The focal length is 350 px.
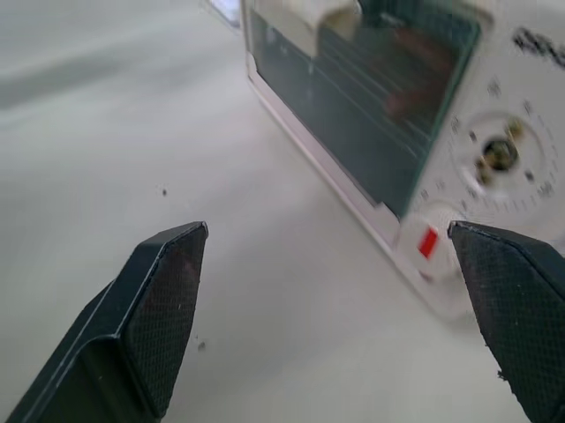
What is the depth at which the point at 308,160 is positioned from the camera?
34.1cm

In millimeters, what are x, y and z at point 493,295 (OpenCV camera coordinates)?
(51, 20, 81)

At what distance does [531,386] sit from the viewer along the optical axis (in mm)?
68

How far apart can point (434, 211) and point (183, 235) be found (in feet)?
0.446

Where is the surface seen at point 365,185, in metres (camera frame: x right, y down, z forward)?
(0.059, -0.018, 0.237)

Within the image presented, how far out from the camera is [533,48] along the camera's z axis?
0.115 m

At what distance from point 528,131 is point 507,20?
0.129 feet

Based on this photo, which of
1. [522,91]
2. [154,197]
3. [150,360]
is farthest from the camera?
[154,197]

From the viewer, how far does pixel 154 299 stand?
0.222 feet

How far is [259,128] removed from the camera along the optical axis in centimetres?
37.5

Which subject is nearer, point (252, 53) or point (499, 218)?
point (499, 218)

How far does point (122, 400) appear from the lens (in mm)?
62

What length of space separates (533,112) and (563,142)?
1.4 cm

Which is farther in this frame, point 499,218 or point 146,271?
point 499,218

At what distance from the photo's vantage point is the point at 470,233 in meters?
0.093

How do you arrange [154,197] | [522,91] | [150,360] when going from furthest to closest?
[154,197], [522,91], [150,360]

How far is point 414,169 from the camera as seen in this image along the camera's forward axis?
0.602 ft

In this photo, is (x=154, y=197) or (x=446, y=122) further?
(x=154, y=197)

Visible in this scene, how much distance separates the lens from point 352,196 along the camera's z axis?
25.6 cm

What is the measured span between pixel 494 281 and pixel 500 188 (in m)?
0.077

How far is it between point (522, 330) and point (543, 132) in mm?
84

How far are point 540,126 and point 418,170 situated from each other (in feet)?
0.210

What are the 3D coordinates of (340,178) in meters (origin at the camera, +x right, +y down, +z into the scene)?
(0.047, -0.025, 0.264)
